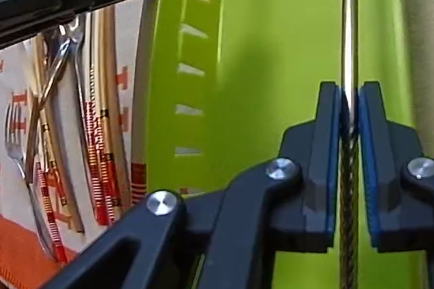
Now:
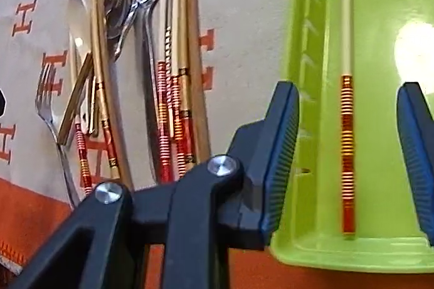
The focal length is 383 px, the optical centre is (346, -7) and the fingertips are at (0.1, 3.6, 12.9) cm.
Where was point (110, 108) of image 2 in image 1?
[56, 149]
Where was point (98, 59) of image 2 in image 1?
[42, 100]
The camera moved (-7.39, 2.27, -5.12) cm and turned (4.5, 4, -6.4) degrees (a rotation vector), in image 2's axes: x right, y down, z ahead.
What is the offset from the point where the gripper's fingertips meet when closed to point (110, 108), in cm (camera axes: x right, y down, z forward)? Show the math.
In image 1: (56, 149)
Lens distortion: too large to triangulate
Depth by eye ≈ 24.0 cm
Right of the camera ≈ -17.8 cm
Down from the camera ≈ 8.7 cm
Offset = (right, down, depth) − fingertips = (-17.8, 8.7, 24.0) − (0.1, 3.6, 12.9) = (-17.9, 5.1, 11.1) cm
Between the fingers? no
